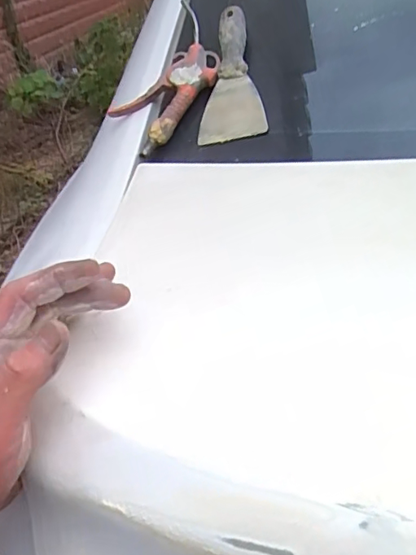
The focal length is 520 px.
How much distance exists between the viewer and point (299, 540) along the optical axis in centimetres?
21.3

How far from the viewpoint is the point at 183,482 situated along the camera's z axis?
0.793 ft

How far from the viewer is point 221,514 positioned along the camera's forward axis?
23.0 centimetres

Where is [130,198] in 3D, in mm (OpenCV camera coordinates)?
(-75, -78, 510)

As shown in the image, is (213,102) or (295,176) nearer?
(295,176)

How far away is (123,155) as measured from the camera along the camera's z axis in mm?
631

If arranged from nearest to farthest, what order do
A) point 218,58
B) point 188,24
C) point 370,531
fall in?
point 370,531, point 218,58, point 188,24

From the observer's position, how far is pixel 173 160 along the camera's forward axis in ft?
1.734

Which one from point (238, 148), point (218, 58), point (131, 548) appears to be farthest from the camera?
point (218, 58)

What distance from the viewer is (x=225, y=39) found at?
589 mm

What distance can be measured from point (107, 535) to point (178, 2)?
64.3 cm

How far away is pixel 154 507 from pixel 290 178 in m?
0.301

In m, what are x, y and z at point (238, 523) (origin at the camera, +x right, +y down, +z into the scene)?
(0.013, 0.102, 0.226)

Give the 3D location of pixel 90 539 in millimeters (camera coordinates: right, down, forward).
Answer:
(-59, 132, 276)

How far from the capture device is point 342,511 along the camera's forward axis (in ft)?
0.685

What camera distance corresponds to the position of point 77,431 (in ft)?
0.930

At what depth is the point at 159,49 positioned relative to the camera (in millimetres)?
706

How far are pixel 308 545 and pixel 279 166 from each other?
33.9 cm

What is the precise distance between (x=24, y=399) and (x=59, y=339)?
0.032 meters

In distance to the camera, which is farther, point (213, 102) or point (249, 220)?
point (213, 102)

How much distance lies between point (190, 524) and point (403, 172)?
320 mm

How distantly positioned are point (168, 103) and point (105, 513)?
17.63 inches

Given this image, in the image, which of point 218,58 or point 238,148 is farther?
point 218,58
